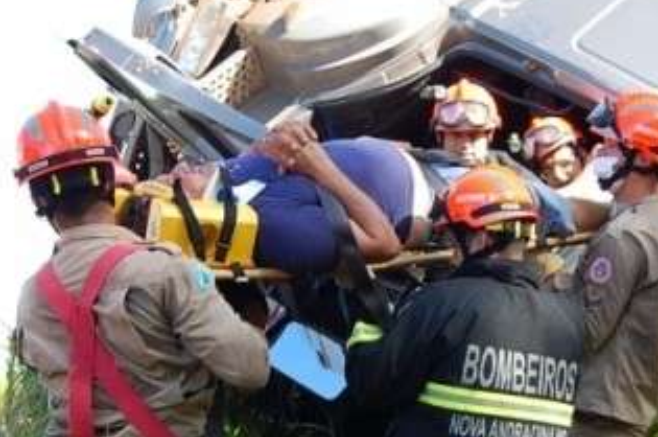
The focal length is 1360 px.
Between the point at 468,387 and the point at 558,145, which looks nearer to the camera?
the point at 468,387

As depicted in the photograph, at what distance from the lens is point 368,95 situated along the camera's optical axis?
5.03 meters

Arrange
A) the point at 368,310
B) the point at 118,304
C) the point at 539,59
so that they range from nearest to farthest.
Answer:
the point at 118,304
the point at 368,310
the point at 539,59

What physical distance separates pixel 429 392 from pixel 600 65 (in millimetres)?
1854

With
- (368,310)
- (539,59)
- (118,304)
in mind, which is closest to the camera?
(118,304)

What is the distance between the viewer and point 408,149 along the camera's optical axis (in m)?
4.29

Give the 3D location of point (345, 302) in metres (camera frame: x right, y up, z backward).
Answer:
(0.05, -0.24, -3.91)

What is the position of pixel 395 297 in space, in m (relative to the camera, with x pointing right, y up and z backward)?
(0.20, -0.24, -4.05)

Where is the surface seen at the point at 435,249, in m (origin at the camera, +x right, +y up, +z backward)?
(0.31, -0.09, -3.97)

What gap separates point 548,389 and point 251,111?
2.27 m

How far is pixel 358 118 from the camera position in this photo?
17.1 feet

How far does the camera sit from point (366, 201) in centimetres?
376

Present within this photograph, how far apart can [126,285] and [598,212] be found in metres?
1.84

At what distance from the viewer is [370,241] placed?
3726mm

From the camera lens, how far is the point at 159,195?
3539 mm

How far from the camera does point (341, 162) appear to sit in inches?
158

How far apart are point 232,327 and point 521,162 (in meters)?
2.27

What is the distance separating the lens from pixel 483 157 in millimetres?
4571

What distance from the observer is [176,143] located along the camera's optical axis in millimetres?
4964

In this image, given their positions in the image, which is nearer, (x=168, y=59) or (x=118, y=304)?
(x=118, y=304)

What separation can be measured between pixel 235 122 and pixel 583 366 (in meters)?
1.54

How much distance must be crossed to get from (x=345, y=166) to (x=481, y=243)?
74cm
